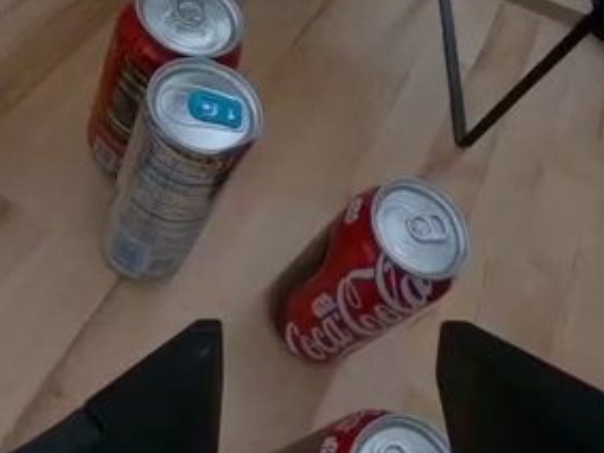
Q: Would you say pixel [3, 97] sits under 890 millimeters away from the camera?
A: yep
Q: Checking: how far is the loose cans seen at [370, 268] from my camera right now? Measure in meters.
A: Close to 0.329 meters.
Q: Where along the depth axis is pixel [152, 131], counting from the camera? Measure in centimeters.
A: 29.3 centimeters.
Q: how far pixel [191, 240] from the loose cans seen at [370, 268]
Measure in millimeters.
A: Straight line: 98 millimeters.
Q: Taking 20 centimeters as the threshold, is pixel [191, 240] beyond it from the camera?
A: yep
